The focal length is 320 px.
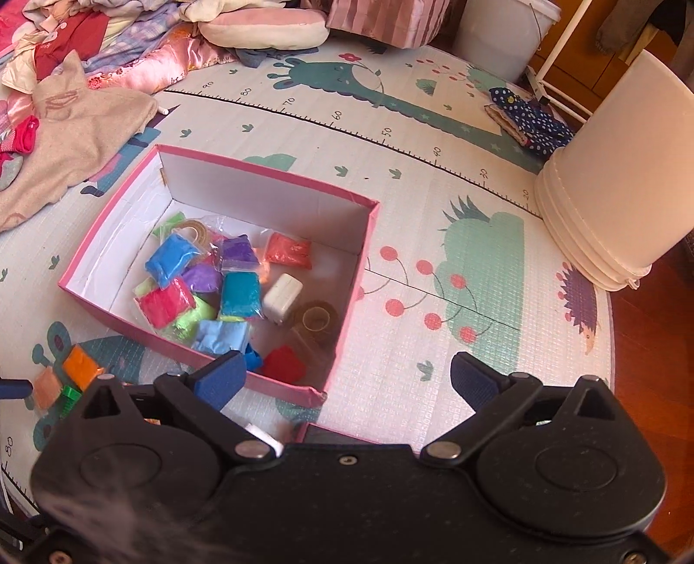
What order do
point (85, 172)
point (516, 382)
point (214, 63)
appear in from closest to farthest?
1. point (516, 382)
2. point (85, 172)
3. point (214, 63)

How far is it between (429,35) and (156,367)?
37.23 inches

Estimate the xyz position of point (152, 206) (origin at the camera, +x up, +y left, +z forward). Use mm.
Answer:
(99, 263, 369)

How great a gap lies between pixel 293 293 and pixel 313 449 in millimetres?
278

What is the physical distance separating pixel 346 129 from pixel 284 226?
26.6 cm

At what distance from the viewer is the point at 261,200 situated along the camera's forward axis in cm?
36.8

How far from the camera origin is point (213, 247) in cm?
34.0

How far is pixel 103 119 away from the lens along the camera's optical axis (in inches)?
15.90

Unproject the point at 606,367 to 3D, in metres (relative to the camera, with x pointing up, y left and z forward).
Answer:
(-0.151, -0.450, 0.415)

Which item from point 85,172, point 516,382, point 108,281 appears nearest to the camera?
point 516,382

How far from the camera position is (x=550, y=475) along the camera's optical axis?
0.139 feet

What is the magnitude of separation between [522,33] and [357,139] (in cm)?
79.9

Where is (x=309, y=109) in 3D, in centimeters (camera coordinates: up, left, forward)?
(33.1, 7.5, 56.1)

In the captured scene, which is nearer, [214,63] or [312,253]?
[312,253]

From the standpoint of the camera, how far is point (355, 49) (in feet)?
2.457

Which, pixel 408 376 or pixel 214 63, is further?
pixel 214 63

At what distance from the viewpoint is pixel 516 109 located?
2.360 ft

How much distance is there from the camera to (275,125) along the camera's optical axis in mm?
524

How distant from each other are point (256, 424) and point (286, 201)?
249mm

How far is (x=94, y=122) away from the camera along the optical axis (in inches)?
15.55

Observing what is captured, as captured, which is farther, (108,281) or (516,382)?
(108,281)

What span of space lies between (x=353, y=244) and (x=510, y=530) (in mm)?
376

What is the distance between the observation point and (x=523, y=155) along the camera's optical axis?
0.639 metres
